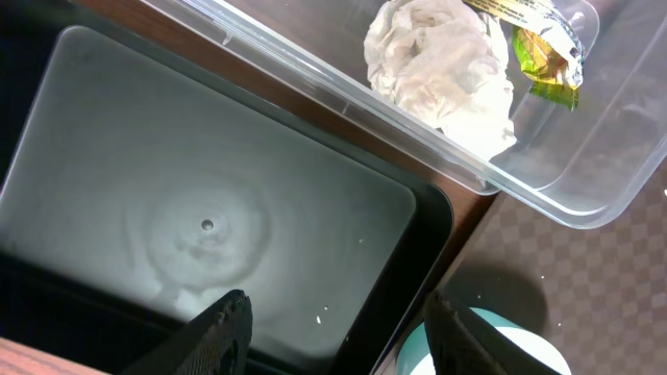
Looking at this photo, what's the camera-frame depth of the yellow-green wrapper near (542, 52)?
18.9cm
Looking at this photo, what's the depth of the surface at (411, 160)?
23.3cm
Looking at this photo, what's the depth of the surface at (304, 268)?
24.2cm
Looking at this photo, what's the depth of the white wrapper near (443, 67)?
16.9cm
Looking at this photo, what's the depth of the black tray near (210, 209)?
22.9cm
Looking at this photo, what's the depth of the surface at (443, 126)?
17.5cm
